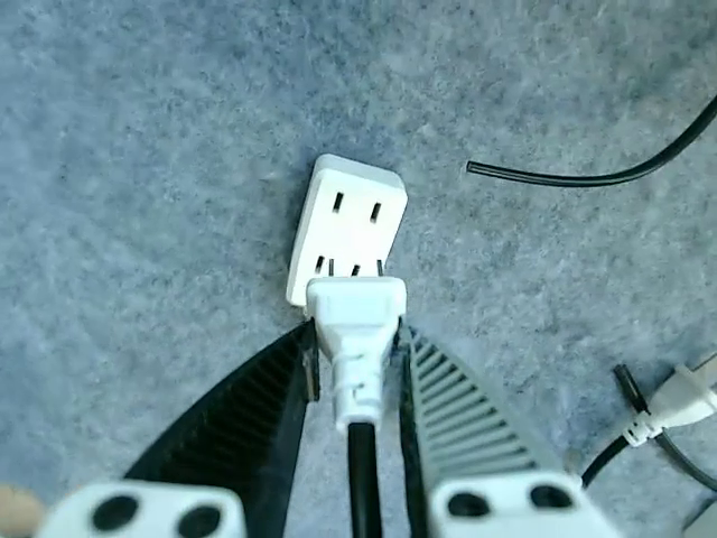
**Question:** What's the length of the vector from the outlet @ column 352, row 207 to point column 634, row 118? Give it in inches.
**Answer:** 4 inches

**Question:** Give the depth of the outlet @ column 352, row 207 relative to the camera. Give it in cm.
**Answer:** 16 centimeters

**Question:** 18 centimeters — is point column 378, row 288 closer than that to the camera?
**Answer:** Yes

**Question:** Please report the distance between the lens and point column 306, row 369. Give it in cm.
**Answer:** 12 centimeters

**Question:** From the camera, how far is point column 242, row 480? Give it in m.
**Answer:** 0.08 meters

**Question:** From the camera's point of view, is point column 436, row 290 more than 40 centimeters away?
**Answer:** No

